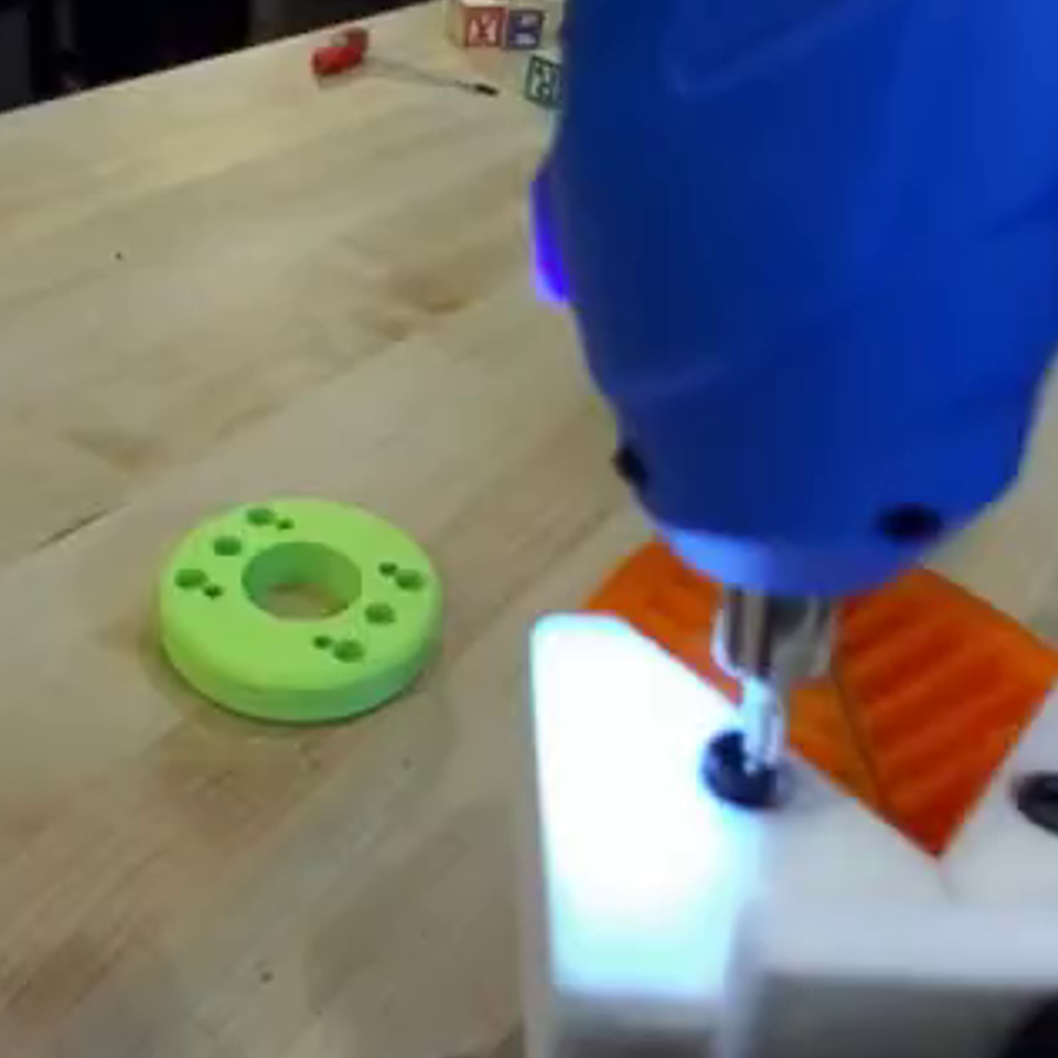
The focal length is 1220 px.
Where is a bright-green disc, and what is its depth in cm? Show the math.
Position in the image: (299, 600)
Edges: (159, 611), (440, 611)
Apparent span = 440 - 159 = 281 px
True span: about 8.6 cm
Distance from the camera = focal length * true span / apparent span = 1220 * 8.6 / 281 = 37.3 cm
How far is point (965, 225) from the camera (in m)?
0.09
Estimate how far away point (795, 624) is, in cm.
12.4
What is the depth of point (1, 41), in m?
3.04
